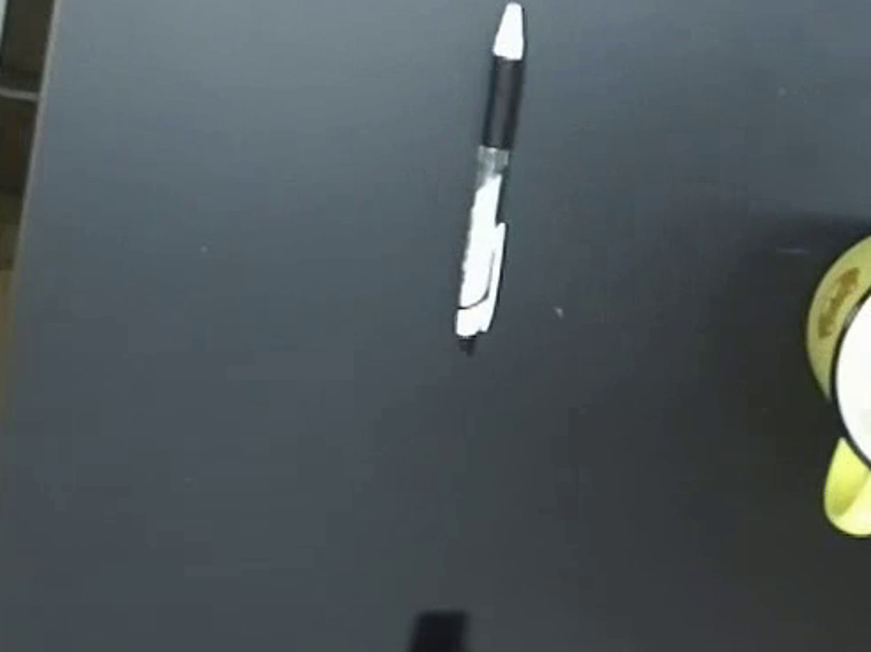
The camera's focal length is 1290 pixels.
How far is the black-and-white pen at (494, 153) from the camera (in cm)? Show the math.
True size ~ 13.7 cm
Edges: (472, 349), (512, 4)
Size in pixels = sqrt((512 - 472)**2 + (349 - 4)**2) = 347 px
Depth = focal length * true size / size in pixels = 1290 * 13.7 / 347 = 50.9 cm
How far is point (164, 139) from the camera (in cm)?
51.5
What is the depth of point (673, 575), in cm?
58.7
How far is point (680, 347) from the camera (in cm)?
54.7
